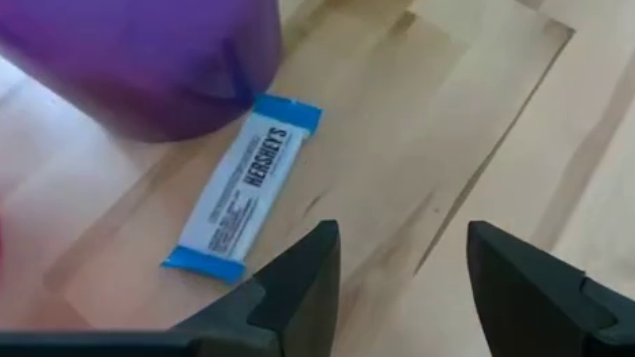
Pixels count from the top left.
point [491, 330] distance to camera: 0.088 meters.
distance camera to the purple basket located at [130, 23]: 0.143 meters.
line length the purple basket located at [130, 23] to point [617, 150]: 0.217 meters.
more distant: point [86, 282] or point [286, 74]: Point [286, 74].
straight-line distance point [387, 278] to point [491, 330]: 0.101 meters.
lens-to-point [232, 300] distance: 0.069 meters.
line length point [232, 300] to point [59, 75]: 0.138 meters.
